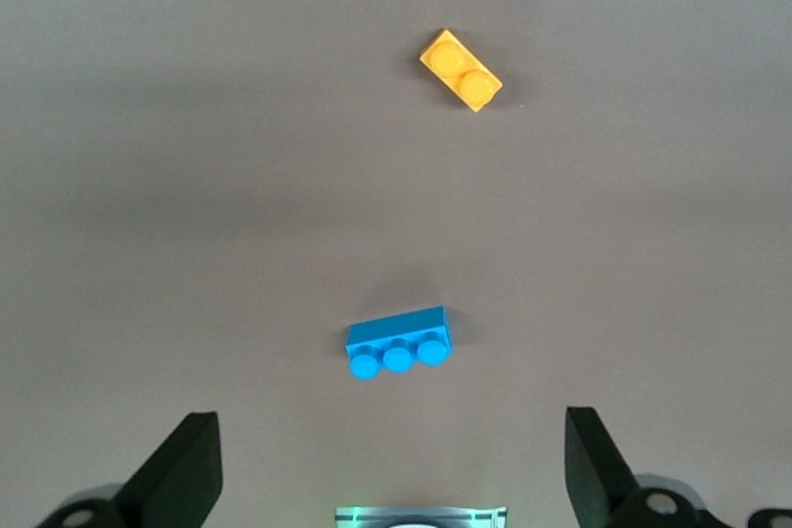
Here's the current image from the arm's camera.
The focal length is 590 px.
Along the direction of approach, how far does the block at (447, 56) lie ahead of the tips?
Depth-wise, along the approach, the block at (447, 56) lies in front of the fingers by 11.7 in.
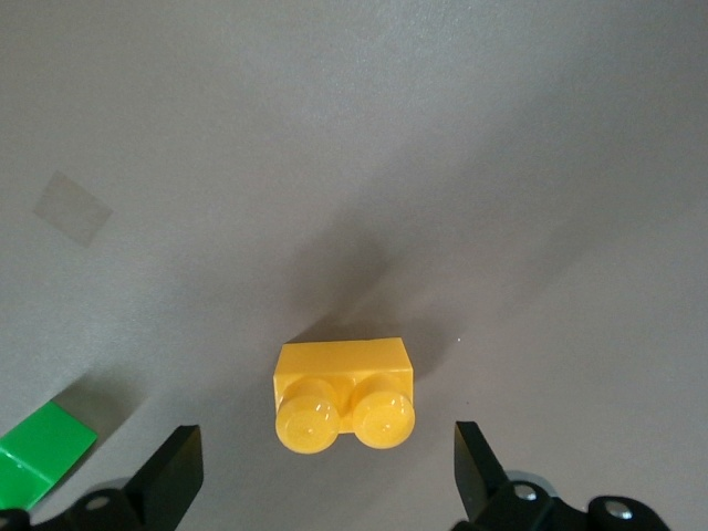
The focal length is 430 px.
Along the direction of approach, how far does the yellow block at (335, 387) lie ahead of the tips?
Depth-wise, along the approach, the yellow block at (335, 387) lies in front of the fingers by 1.1 in.
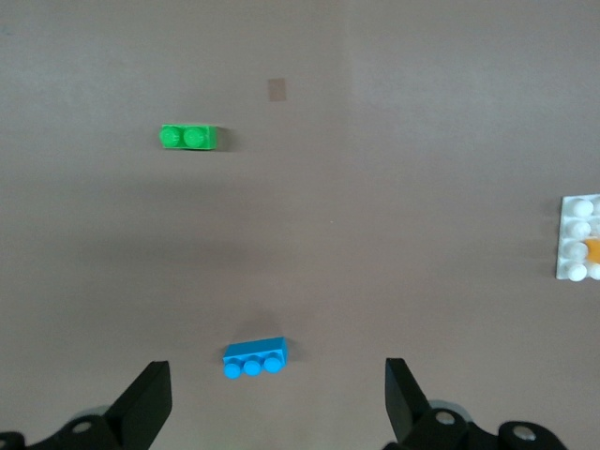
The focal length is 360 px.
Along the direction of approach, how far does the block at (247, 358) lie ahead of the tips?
Depth-wise, along the approach, the block at (247, 358) lies in front of the fingers by 15.0 in.
